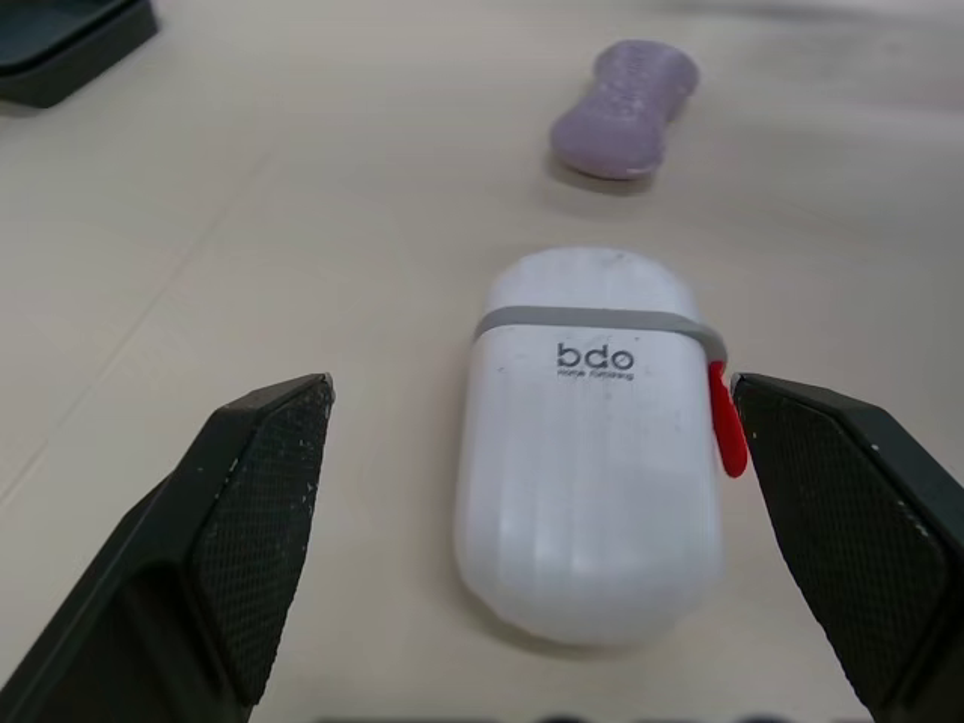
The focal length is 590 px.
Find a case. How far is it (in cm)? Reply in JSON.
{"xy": [591, 433], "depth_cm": 13.3}
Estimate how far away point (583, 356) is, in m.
0.144
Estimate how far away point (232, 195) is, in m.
0.244
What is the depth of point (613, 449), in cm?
13.0
